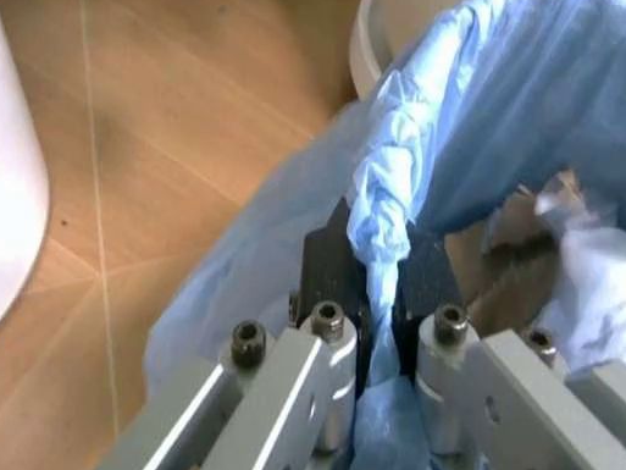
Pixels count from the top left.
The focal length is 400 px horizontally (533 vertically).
Input: Is the distance from the camera to pixel [520, 47] smaller than the distance from the camera to pixel [535, 376]? Write 1 for yes and 0 for no.
Output: 0
Input: The trash bin near [581, 84] vs pixel [510, 377]: is the first one farther from the camera? Write 1 for yes and 0 for no.
Output: 1
Input: Estimate the distance from the camera to pixel [82, 394]. (in centimeters)
Output: 40.5 centimetres
Input: Along the viewing direction, how far away is pixel [439, 332], in centimeters?
Output: 8.9 centimetres
Input: How far are pixel [510, 377] and pixel [625, 271] from each other, in centimeters?
Output: 16.7 centimetres
